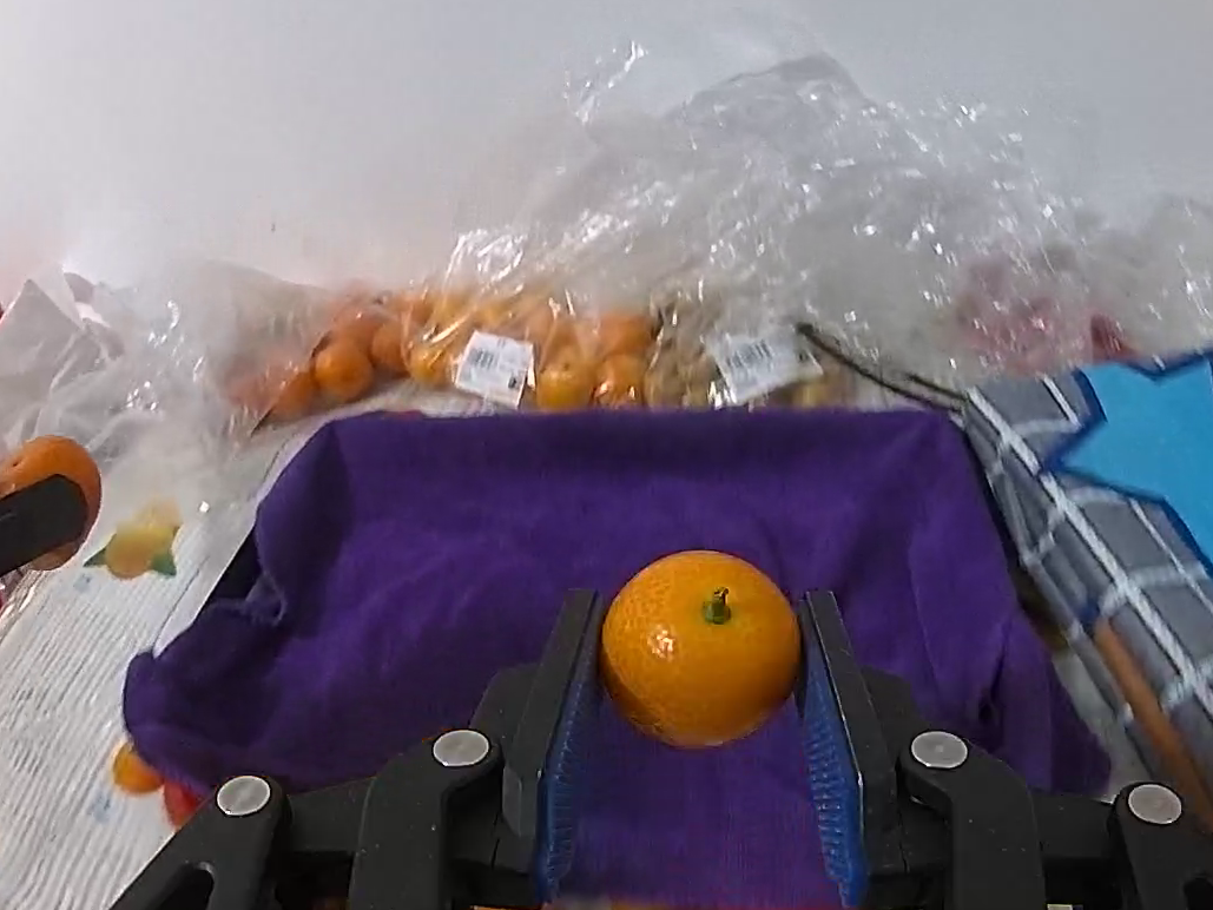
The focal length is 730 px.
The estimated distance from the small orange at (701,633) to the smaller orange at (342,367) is 42.5cm.
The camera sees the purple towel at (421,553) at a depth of 32.6cm.
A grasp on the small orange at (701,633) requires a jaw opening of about 3.0cm.
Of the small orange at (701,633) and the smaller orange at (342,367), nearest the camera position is the small orange.
